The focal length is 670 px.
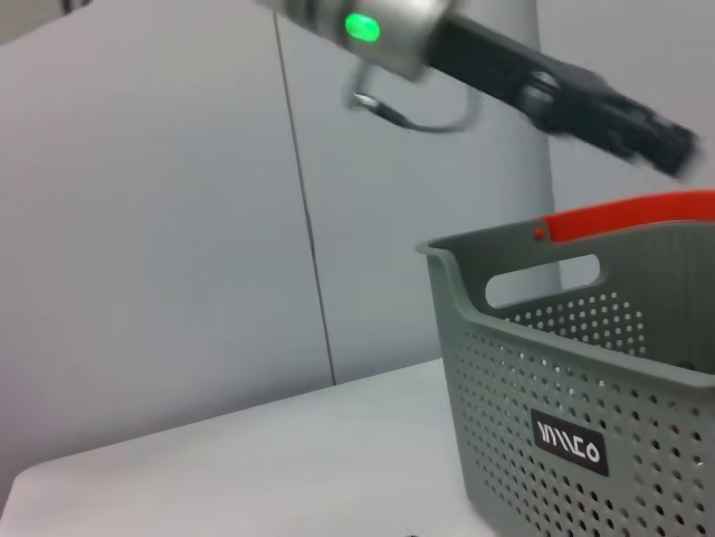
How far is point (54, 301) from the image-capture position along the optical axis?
76.9cm

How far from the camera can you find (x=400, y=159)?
0.874 m

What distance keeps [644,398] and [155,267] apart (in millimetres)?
623

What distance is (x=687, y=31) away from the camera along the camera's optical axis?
25.37 inches

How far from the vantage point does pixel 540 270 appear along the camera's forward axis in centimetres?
95.0

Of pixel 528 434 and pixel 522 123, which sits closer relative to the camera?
pixel 528 434

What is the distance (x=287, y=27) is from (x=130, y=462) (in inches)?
20.42

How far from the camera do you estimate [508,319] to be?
1.768ft

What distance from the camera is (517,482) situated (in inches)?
16.31

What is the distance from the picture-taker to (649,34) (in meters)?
0.693

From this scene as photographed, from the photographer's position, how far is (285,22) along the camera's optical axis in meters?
0.807

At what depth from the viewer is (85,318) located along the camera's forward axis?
2.562ft

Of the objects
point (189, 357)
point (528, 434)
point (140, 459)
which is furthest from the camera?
point (189, 357)

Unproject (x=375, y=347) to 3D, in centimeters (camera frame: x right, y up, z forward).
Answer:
(1.5, -10.2, 89.4)

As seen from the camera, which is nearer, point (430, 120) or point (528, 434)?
point (528, 434)

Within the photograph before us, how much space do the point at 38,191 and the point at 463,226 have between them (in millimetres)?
518

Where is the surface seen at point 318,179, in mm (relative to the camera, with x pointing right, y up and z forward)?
(-57, 114, 846)

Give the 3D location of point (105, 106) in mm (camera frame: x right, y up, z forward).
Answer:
(-289, 182, 761)

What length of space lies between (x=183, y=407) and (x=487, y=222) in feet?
1.517

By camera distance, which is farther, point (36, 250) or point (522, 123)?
point (522, 123)

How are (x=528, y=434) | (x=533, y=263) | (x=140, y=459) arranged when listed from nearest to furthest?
(x=528, y=434), (x=533, y=263), (x=140, y=459)

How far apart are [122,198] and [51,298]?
0.446ft

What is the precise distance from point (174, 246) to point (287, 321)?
0.166 metres
